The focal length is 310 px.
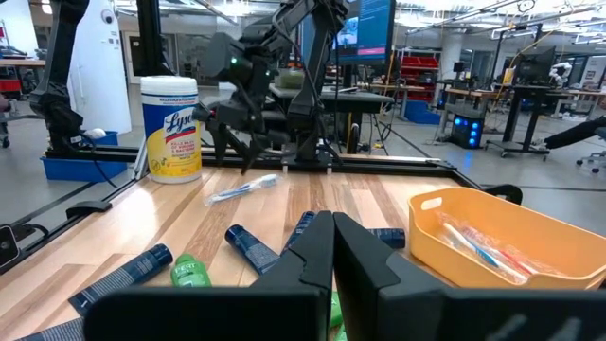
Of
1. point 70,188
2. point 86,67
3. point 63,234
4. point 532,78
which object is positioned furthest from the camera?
point 532,78

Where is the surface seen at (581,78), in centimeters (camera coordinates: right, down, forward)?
(424.7, -142.5, 462.7)

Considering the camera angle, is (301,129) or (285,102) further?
(285,102)

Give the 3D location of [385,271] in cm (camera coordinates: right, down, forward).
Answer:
(1.7, 2.1, 6.4)

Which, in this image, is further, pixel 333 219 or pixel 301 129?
pixel 301 129

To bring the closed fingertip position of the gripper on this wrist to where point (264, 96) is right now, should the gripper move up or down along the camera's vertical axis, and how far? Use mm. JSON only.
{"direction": "up", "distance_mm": 157}

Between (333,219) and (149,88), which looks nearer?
(333,219)

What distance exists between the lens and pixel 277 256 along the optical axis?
400 millimetres

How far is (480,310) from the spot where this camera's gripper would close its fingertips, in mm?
75

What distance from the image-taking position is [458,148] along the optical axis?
14.822 feet

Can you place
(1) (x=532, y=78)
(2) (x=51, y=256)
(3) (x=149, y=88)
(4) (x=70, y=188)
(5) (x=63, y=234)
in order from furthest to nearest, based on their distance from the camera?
(1) (x=532, y=78) > (4) (x=70, y=188) > (3) (x=149, y=88) > (5) (x=63, y=234) > (2) (x=51, y=256)

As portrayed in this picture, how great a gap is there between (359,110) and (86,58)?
3.386 metres

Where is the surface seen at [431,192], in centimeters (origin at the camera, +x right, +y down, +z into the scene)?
(19.1, 3.1, 45.5)

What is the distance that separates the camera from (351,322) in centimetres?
7.8

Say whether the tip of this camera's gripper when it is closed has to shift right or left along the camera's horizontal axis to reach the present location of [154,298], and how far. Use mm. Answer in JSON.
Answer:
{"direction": "left", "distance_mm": 27}

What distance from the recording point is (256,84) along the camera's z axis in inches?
21.33

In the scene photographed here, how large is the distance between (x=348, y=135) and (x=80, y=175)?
8.594ft

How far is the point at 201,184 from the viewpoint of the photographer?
0.649 metres

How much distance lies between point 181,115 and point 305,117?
264 mm

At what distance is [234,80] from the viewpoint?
1.691 ft

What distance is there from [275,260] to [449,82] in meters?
5.445

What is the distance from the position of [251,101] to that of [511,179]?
12.033 ft

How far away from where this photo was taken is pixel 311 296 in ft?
0.112

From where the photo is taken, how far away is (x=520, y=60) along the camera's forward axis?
12.095 ft

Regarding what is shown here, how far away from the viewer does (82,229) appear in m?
0.456

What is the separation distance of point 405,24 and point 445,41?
752 mm

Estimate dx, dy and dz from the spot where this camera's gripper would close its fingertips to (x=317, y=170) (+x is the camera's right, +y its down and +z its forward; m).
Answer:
(0.027, -0.021, 0.657)
